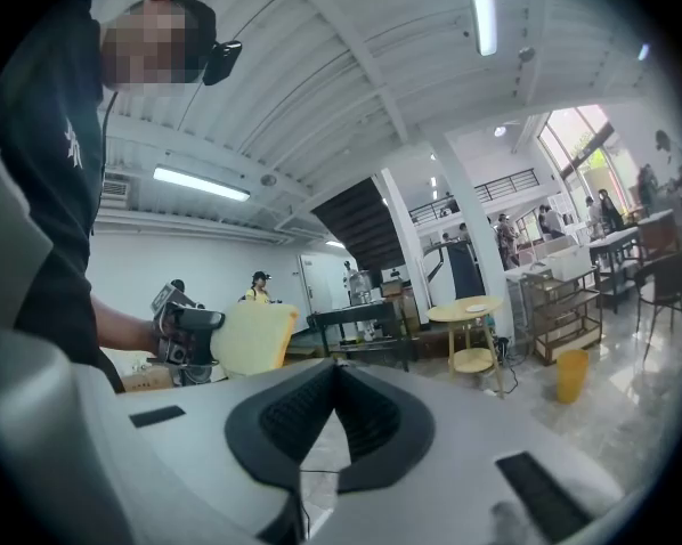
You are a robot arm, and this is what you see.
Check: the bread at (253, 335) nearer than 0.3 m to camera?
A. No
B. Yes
B
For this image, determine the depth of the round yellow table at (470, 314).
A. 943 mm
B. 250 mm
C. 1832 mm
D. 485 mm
A
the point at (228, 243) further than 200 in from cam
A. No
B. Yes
A
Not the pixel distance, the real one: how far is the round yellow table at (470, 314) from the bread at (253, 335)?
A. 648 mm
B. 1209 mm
B
